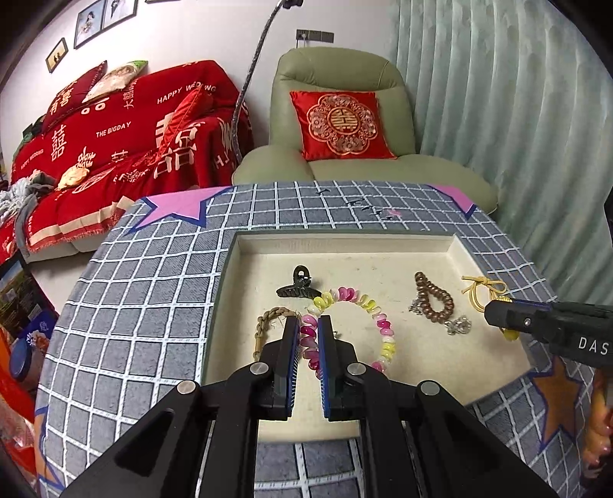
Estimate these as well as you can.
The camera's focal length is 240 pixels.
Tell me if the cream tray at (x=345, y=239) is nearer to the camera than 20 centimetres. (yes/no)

No.

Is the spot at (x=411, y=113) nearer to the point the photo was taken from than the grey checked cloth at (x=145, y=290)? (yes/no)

No.

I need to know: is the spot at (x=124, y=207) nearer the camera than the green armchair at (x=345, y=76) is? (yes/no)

Yes.

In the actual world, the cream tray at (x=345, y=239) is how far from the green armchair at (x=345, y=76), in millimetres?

I get 1131 millimetres.

